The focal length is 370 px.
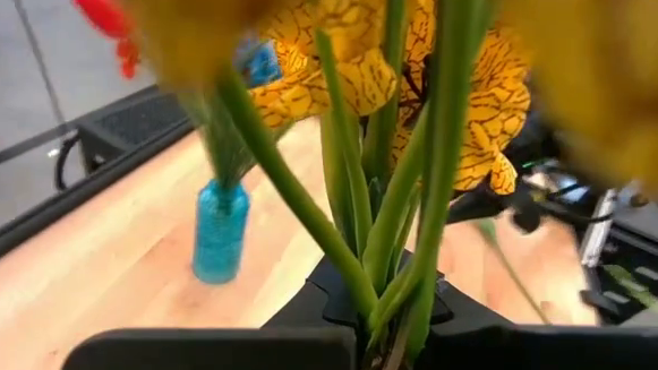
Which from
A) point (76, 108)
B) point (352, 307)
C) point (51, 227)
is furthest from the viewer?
point (76, 108)

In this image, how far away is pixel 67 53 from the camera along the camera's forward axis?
2544 mm

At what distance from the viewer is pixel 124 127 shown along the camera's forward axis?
1010 millimetres

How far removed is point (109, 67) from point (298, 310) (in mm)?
3059

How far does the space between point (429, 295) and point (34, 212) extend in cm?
50.9

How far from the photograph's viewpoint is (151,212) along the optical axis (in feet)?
1.61

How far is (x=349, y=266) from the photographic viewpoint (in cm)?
7.4

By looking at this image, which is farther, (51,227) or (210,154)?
(51,227)

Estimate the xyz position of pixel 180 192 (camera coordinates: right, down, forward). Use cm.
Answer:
(-21.7, 1.2, 53.3)

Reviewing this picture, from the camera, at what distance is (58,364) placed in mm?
330

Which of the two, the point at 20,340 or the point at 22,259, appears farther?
the point at 22,259

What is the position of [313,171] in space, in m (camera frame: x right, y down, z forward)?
(-0.029, -0.024, 0.660)

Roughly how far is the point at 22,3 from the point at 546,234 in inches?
153.60

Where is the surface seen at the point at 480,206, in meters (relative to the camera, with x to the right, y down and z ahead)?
(0.189, 0.027, 0.457)

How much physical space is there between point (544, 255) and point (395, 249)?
0.69 metres

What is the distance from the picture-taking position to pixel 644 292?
0.76 m

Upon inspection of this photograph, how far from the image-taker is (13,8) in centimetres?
279.8

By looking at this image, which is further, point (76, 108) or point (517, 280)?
point (76, 108)

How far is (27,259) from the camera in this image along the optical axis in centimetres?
39.6

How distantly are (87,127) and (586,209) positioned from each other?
4.022 feet

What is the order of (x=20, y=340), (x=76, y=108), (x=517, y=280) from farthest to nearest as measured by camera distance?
(x=76, y=108)
(x=517, y=280)
(x=20, y=340)

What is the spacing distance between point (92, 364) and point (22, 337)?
0.42 meters

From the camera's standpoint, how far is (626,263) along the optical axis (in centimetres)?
75.2
